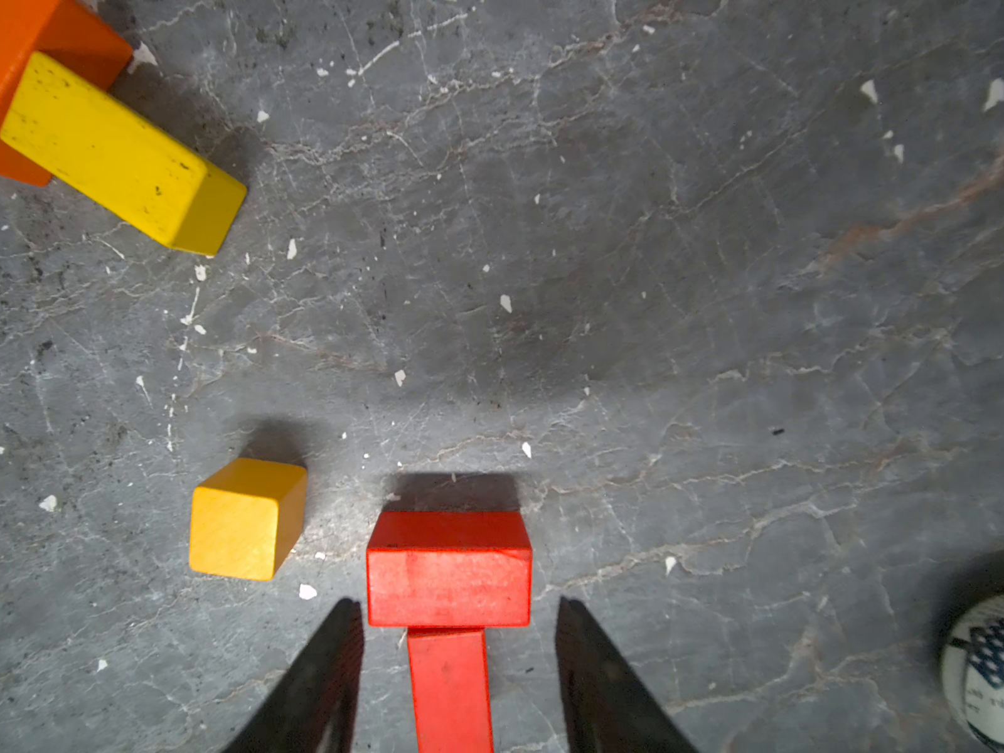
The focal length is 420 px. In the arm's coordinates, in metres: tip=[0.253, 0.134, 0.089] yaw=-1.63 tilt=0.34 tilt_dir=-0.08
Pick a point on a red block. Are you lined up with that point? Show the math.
Red block: at (447, 563)
Spot straight below the gripper: (471, 481)
Error right in the image ≈ -0.008 m
Error up in the image ≈ -0.019 m
Image right, in the arm's axes = (cos(yaw), sin(yaw)) = (cos(-1.63), sin(-1.63)) = (-0.059, -0.998)
Image up, in the arm's axes = (-sin(yaw), cos(yaw)) = (0.998, -0.059)
Move = error right * image right + error up * image up = -0.008 * (-0.059, -0.998) + (-0.019) * (0.998, -0.059) = (-0.018, 0.009) m
New position = tip + move = (0.253, 0.134) + (-0.018, 0.009) = (0.235, 0.143) m
Length of the move = sqrt((-0.018)^2 + 0.009^2) = 0.02012 m
Lined up (within 0.02 m)? 0.02012 >= 0.02, so no
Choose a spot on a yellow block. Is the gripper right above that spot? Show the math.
Yellow block: at (66, 127)
Spot straight below the gripper: (471, 481)
Error right in the image ≈ -0.123 m
Error up in the image ≈ 0.116 m
Image right, in the arm's axes = (cos(yaw), sin(yaw)) = (cos(-1.63), sin(-1.63)) = (-0.059, -0.998)
Image up, in the arm's axes = (-sin(yaw), cos(yaw)) = (0.998, -0.059)
Move = error right * image right + error up * image up = -0.123 * (-0.059, -0.998) + 0.116 * (0.998, -0.059) = (0.123, 0.116) m
New position = tip + move = (0.253, 0.134) + (0.123, 0.116) = (0.376, 0.250) m
Length of the move = sqrt(0.123^2 + 0.116^2) = 0.169 m
Lined up (within 0.02 m)? 0.169 >= 0.02, so no
